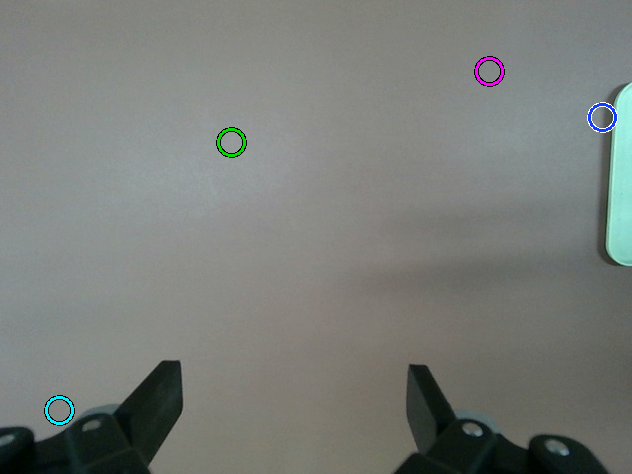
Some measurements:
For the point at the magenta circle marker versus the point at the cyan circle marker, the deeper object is the point at the cyan circle marker.
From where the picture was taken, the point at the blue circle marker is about 549 millimeters away.
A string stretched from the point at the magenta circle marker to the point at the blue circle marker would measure 178 millimeters.
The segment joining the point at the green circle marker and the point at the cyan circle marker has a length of 539 millimeters.
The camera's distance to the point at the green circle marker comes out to 576 millimeters.
